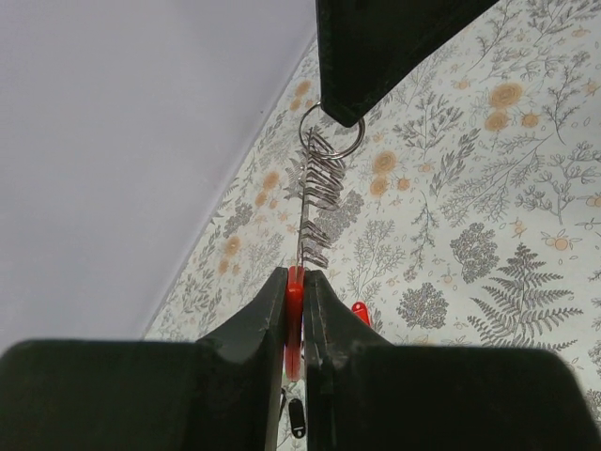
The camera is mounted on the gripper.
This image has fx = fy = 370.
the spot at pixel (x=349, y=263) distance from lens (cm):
53.1
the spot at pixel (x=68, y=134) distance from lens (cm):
58.7
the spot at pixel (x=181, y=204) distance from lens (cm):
76.2
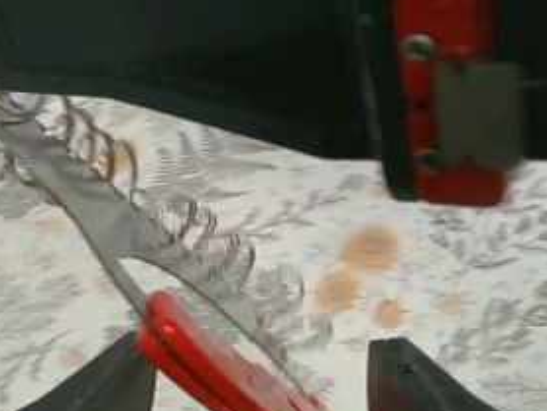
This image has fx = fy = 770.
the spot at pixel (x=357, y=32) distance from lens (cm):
6.2
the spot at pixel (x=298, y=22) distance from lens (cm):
8.6
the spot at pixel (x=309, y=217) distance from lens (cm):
54.5
